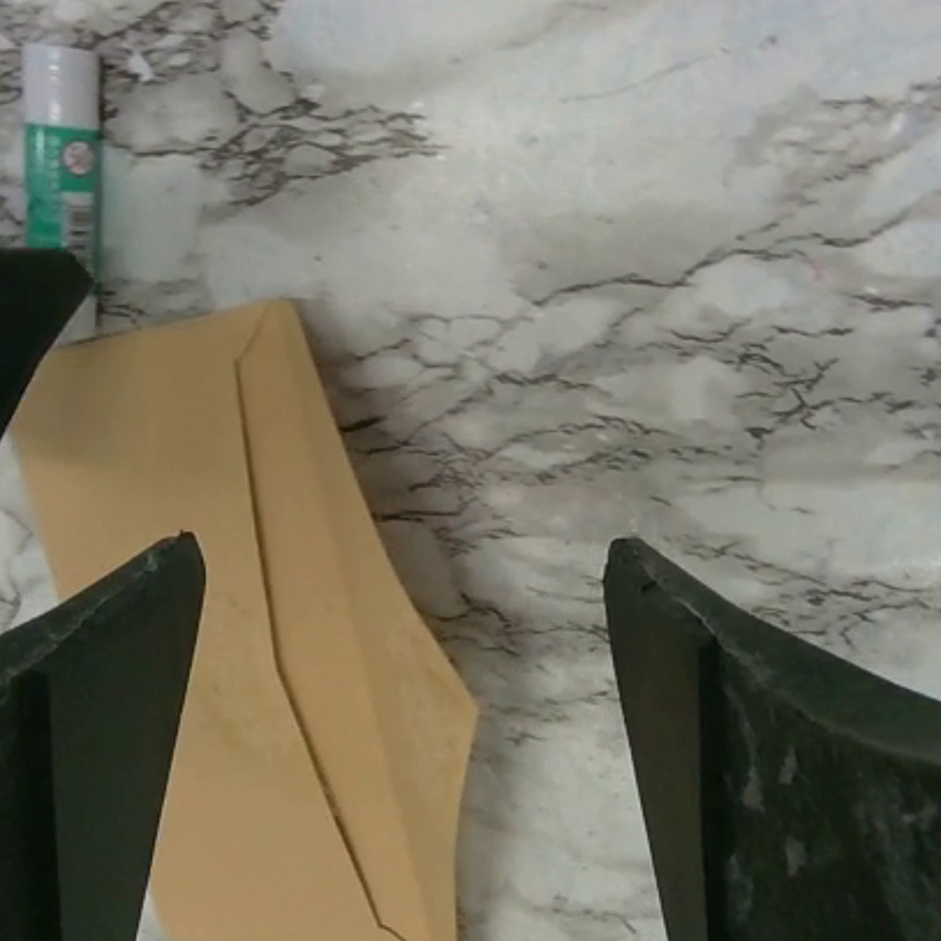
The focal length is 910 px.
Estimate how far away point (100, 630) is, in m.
0.106
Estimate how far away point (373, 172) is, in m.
0.238
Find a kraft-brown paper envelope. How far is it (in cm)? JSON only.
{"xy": [306, 840], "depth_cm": 29.7}
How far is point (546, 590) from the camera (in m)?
0.249
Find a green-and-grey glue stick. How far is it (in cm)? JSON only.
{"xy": [61, 77], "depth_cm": 25.1}
